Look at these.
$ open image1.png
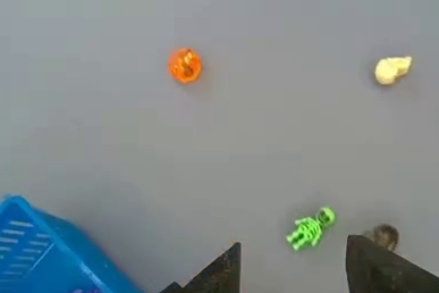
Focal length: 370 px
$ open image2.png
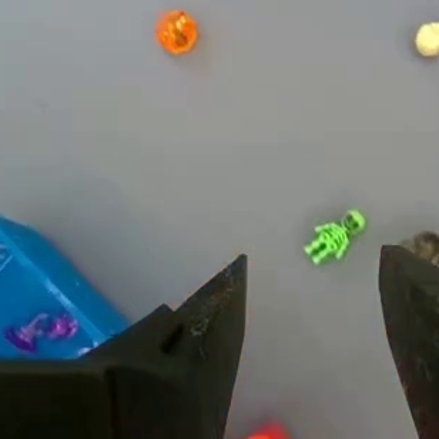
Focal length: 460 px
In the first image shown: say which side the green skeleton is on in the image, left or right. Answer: right
